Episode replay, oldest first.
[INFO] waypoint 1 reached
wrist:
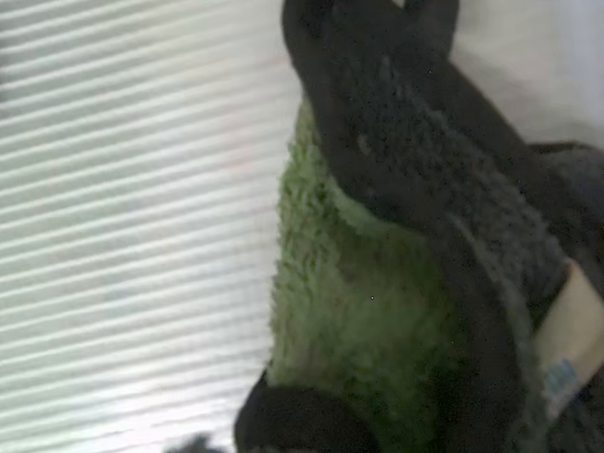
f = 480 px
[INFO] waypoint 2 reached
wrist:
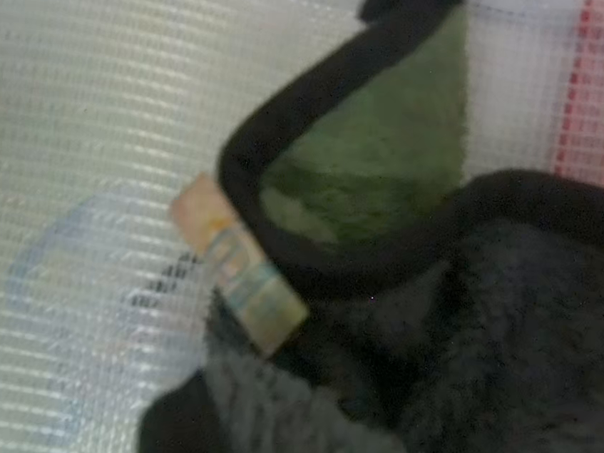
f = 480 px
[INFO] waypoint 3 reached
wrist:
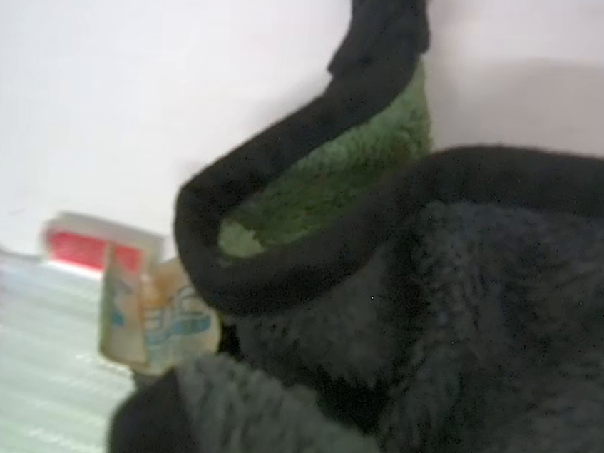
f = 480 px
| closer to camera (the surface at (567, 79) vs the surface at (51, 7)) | The surface at (567, 79). |
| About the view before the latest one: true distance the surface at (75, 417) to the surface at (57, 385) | 0.8 cm. |
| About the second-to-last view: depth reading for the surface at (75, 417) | 10.6 cm. |
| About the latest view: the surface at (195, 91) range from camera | 12.4 cm. |
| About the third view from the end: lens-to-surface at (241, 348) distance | 11.0 cm. |
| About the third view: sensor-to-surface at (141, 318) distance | 11.3 cm. |
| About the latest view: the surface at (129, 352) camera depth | 11.0 cm. |
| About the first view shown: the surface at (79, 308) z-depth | 11.6 cm. |
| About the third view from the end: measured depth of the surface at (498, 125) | 8.9 cm. |
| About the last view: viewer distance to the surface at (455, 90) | 10.7 cm. |
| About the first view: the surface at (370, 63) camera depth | 9.5 cm. |
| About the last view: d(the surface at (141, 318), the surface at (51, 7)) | 8.4 cm. |
